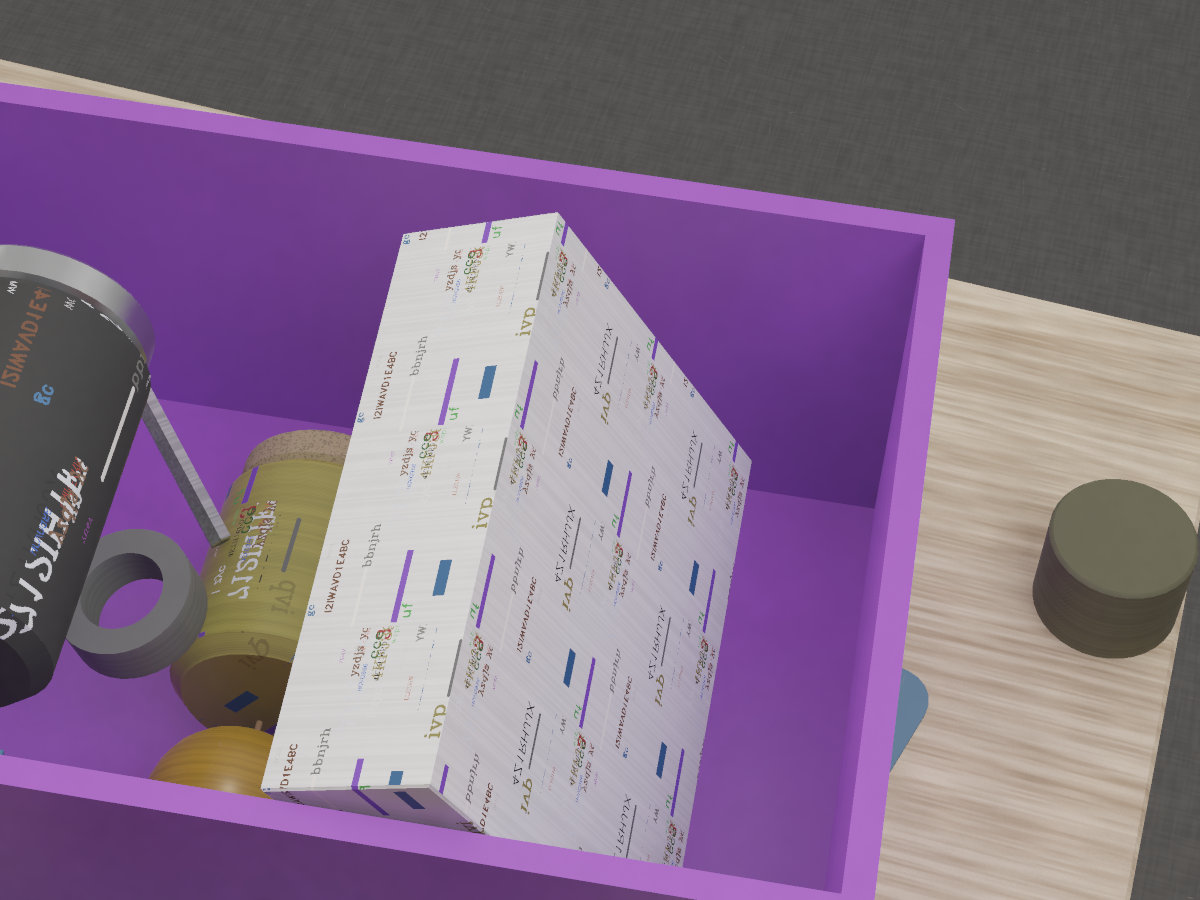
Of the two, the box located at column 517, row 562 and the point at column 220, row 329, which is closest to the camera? The box located at column 517, row 562.
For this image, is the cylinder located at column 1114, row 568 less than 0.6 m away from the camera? No.
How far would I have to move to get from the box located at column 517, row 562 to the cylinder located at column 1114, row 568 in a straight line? Approx. 0.301 m.
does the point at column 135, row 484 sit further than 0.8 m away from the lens Yes.
